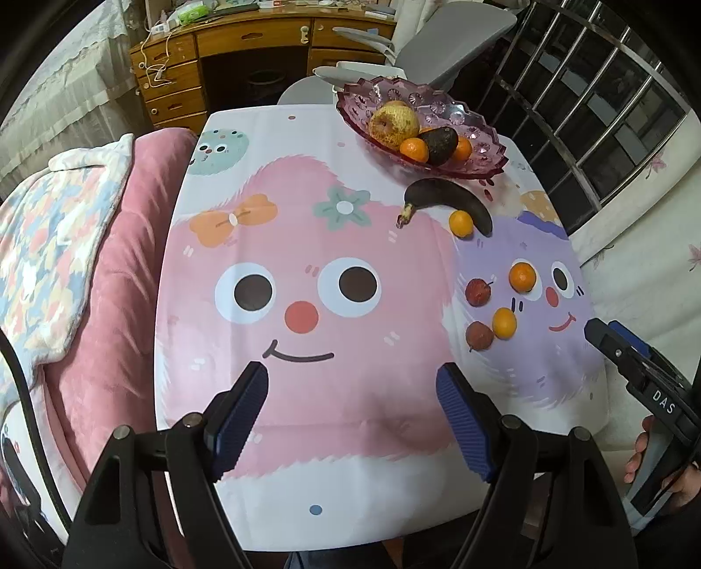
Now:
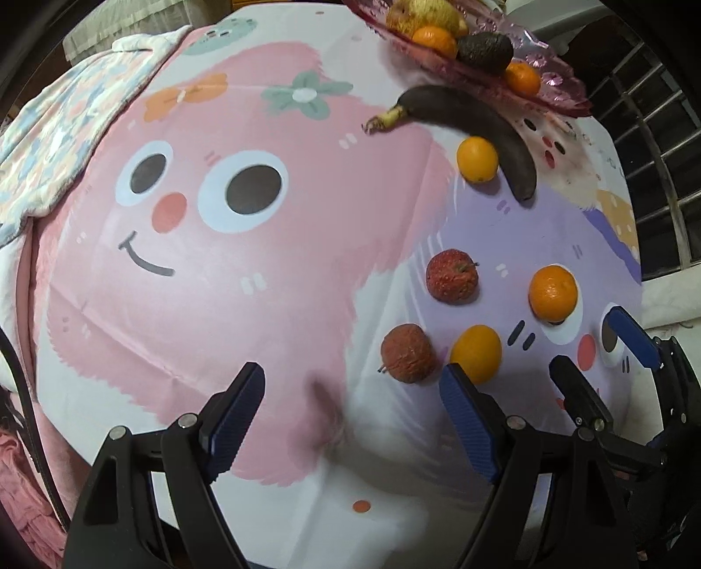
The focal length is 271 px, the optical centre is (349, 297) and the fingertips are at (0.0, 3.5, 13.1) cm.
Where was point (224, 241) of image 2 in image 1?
[360, 321]
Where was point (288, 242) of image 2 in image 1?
[398, 308]
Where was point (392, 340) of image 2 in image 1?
[470, 334]
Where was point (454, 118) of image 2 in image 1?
[439, 200]
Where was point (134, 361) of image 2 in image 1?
[328, 429]
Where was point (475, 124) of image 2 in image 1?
[452, 200]
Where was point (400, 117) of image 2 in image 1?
[412, 211]
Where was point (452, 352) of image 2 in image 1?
[495, 326]
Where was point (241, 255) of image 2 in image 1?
[375, 326]
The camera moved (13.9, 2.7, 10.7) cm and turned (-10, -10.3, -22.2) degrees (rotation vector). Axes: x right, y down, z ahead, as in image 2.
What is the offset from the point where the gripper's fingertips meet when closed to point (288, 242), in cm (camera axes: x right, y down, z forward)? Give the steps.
Match in image 1: (398, 308)
Lens distortion: small
Without the rotation = (398, 308) rotated by (10, 10.3, 22.2) degrees = (451, 289)
Shift in x = 451 - 288 = 163 px
Pixels from centre = 451 - 349 = 102 px
Depth = (focal length * move right - pixels from centre * move ahead) / shift = (271 * 13.9 - 102 * 10.7) / 163 = (3766.9 - 1091.4) / 163 = 2675.5 / 163 = 16.4 cm
Right of the camera = (x - centre x) * depth / focal length = (288 - 349) * 16.4 / 271 = -3.7 cm
Down from the camera = (y - centre y) * depth / focal length = (242 - 297) * 16.4 / 271 = -3.3 cm
Offset = (right, down, depth) - fingertips = (-3.7, -3.3, 16.4) - (0.0, 3.5, 13.1) = (-3.7, -6.8, 3.3) cm
Between the fingers? no
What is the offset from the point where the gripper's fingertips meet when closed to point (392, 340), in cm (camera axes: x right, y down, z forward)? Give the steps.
Match in image 1: (470, 334)
Lens distortion: too large to triangulate
Depth ≈ 14.2 cm
Right of the camera = (x - centre x) * depth / focal length = (392 - 349) * 14.2 / 271 = 2.3 cm
Down from the camera = (y - centre y) * depth / focal length = (340 - 297) * 14.2 / 271 = 2.3 cm
Offset = (right, down, depth) - fingertips = (2.3, 2.3, 14.2) - (0.0, 3.5, 13.1) = (2.3, -1.2, 1.1) cm
Between the fingers? maybe
